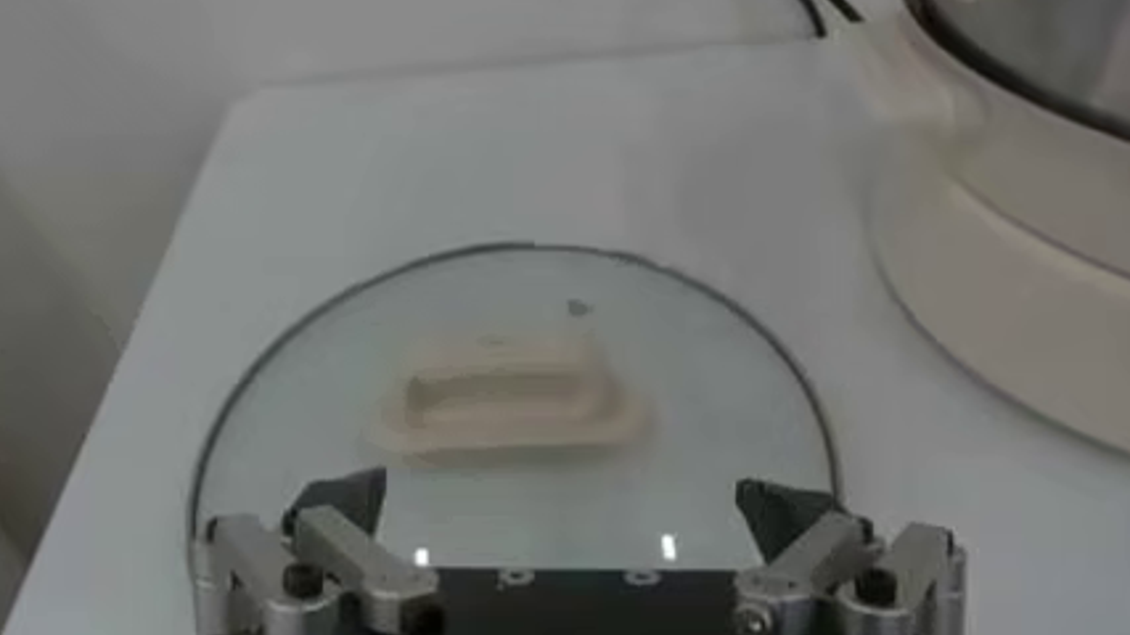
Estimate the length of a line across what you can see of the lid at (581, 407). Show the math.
Real span ≈ 27.4 cm
Endpoints: (228, 407), (813, 407)
Apparent span = 813 - 228 = 585 px
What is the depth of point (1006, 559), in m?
0.34
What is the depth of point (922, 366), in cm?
41.5
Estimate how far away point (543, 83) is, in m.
0.63
